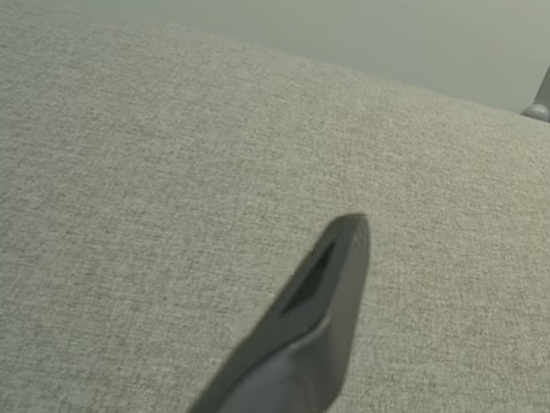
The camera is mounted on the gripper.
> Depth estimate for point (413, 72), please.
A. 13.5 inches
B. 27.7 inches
B
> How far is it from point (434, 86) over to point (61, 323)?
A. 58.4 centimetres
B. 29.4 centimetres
A
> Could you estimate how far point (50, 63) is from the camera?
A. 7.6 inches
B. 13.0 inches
B
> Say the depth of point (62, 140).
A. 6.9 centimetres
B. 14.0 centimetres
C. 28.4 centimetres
C
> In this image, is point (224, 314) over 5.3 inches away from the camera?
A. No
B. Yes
B
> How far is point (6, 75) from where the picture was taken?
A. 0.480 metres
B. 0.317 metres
B
